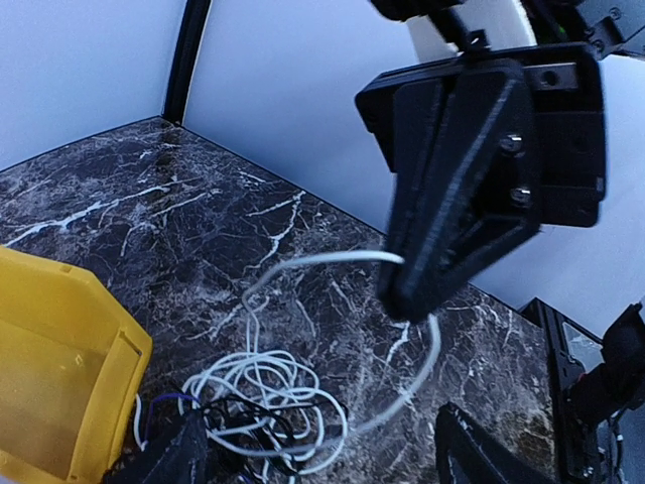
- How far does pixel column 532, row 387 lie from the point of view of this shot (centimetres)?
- 32.5 cm
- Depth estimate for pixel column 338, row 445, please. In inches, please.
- 8.7 in
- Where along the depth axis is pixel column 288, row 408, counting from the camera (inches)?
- 9.2 in
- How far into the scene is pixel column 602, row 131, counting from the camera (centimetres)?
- 8.7 cm
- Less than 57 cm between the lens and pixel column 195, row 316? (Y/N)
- Y
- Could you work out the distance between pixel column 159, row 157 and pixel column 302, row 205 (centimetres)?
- 20.7 cm
